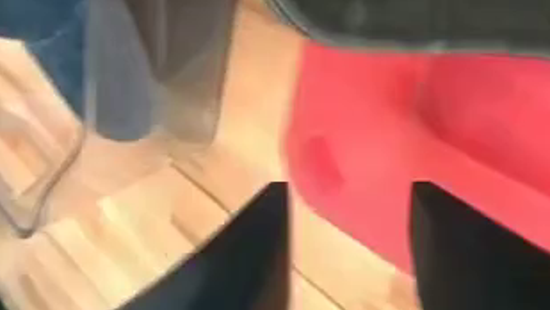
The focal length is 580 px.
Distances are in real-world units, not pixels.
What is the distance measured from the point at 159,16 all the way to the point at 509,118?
0.503ft

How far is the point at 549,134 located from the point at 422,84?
52 mm

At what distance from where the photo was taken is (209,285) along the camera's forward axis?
6.9 cm

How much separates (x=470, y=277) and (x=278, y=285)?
27 mm

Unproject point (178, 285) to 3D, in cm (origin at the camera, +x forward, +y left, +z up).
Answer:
(6.9, 1.1, -1.5)

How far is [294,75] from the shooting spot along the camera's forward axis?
0.277m

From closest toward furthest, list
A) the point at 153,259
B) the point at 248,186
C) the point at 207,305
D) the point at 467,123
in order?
the point at 207,305
the point at 467,123
the point at 248,186
the point at 153,259

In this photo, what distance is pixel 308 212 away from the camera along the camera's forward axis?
298 mm

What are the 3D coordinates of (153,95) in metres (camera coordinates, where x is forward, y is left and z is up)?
(0.287, 0.059, 0.030)

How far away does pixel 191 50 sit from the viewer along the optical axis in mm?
285

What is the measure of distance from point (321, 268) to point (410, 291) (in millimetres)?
53

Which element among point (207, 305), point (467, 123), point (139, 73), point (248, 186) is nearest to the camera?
point (207, 305)

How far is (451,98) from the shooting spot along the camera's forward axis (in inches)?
8.69

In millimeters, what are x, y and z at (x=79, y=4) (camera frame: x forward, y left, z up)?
(239, 80, 62)

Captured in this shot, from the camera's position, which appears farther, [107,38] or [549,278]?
[107,38]

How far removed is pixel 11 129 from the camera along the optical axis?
55.5cm

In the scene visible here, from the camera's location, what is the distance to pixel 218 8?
0.283m

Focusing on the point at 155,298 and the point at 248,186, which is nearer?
the point at 155,298

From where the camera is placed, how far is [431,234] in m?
0.091

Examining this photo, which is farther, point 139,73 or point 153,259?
point 153,259

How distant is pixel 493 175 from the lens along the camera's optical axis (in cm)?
21.7

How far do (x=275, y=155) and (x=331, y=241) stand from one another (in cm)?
5.2

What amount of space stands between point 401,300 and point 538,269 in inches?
8.15
